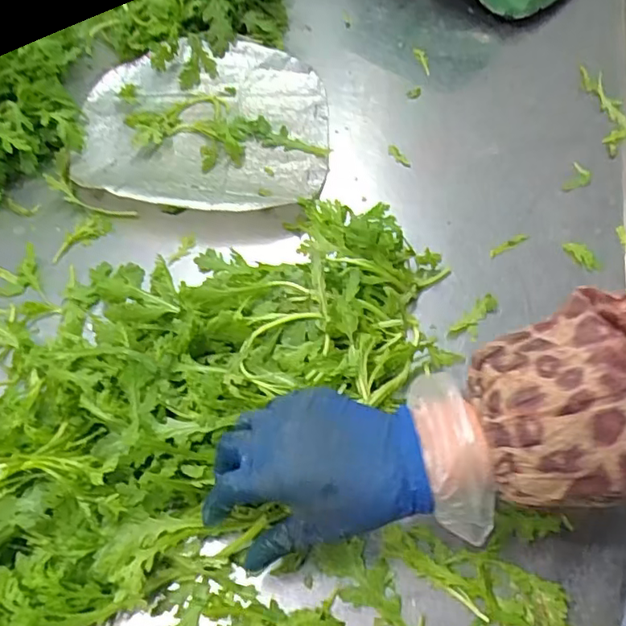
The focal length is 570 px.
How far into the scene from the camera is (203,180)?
1.792 feet

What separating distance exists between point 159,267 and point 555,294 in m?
0.344

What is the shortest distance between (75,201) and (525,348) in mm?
415

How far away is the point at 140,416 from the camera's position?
1.221 ft

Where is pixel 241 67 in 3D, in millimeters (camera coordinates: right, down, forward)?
(-78, -269, 630)

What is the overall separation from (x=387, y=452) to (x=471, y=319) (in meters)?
0.215

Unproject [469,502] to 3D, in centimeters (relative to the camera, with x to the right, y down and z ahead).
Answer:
(8.2, 9.9, 30.1)

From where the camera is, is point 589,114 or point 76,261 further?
point 589,114

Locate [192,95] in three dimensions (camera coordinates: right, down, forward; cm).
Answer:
(-13.1, -23.7, 62.5)

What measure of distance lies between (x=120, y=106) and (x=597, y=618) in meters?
0.609

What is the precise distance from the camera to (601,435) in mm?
289

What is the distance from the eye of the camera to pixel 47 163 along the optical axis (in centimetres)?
52.1

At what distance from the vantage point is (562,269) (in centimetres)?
52.6

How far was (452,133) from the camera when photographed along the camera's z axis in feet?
2.010

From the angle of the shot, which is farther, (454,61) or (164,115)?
(454,61)

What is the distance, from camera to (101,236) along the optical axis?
0.515 metres

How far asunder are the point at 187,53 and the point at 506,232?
0.388 m

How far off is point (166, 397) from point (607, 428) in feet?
0.863

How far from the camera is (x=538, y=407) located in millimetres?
293

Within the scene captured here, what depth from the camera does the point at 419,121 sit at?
0.618 m

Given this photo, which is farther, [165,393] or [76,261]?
[76,261]

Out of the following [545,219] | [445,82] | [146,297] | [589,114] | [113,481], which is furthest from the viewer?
[445,82]

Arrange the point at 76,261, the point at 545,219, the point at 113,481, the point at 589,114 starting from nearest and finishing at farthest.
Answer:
1. the point at 113,481
2. the point at 76,261
3. the point at 545,219
4. the point at 589,114
